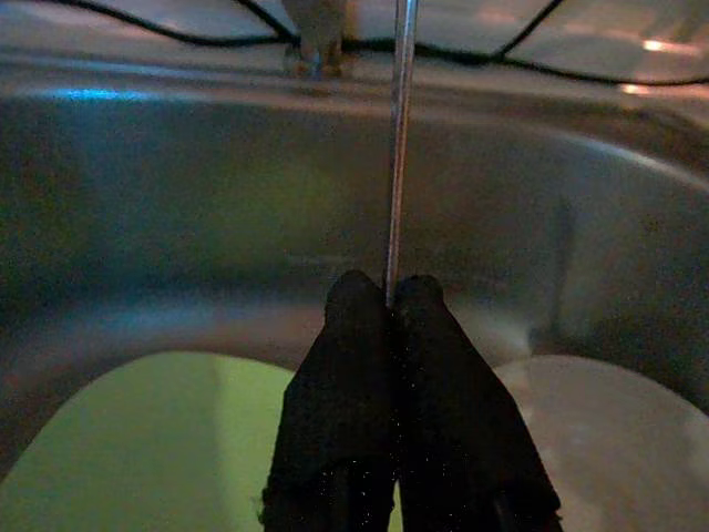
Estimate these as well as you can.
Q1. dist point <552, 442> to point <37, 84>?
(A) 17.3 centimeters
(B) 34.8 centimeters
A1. (B)

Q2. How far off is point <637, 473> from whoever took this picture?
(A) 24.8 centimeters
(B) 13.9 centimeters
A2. (A)

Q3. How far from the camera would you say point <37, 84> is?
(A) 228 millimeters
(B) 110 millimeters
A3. (A)

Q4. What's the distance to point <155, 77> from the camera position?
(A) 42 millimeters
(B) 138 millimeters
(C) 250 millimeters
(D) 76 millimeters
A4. (C)

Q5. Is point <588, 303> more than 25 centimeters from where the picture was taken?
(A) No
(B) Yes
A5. (B)

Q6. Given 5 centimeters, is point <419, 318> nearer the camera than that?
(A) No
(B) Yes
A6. (A)

